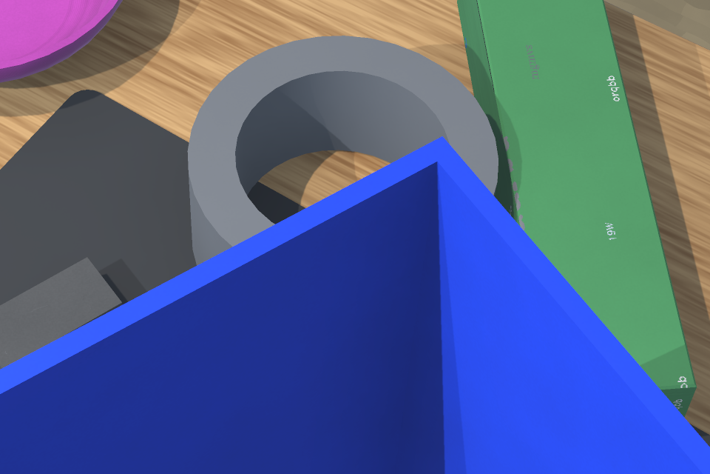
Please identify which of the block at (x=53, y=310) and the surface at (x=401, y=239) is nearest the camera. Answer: the surface at (x=401, y=239)
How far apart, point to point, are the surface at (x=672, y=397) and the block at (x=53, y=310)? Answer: 21.6 cm
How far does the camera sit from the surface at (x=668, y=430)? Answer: 39.1 cm
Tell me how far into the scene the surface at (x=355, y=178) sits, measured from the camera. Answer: 69.7 cm
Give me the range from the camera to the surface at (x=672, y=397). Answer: 61.2 cm
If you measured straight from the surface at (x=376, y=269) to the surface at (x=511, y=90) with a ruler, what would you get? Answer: 23.6 cm
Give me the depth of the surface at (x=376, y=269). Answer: 45.2 cm
